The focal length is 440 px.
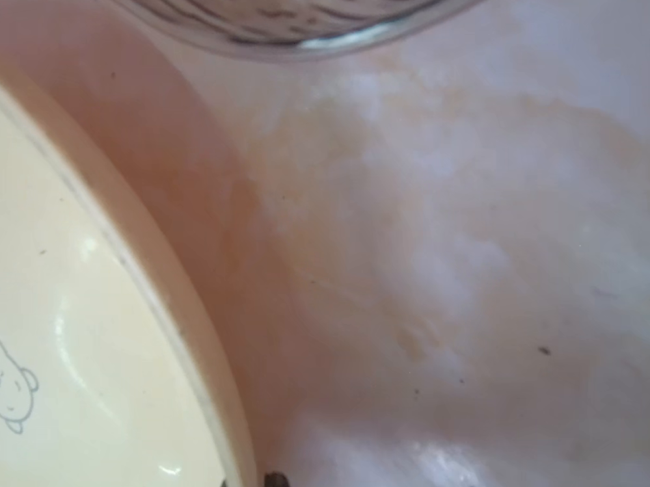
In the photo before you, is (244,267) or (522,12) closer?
(522,12)

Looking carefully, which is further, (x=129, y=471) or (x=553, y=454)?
(x=129, y=471)

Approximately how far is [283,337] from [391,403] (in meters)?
0.027

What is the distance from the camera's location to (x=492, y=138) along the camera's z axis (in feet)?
0.264

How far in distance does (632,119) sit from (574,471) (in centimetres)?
6.0

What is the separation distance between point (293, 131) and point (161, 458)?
84 mm

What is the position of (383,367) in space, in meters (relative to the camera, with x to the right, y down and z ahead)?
(0.012, 0.025, 0.098)

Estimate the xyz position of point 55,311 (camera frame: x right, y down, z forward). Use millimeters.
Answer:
(-68, 16, 101)

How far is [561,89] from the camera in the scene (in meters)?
0.076

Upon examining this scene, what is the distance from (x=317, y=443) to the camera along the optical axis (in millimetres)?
108

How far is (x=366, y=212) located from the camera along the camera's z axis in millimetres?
90

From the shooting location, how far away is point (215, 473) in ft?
0.328

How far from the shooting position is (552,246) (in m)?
0.082

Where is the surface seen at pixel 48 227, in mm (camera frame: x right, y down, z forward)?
(-63, -3, 90)

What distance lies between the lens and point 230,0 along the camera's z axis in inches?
3.40

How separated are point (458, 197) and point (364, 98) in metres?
0.024

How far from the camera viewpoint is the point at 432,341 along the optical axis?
0.305ft

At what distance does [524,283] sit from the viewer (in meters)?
0.085

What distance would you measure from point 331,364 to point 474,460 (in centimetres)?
3.4

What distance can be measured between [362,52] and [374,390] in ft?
0.216
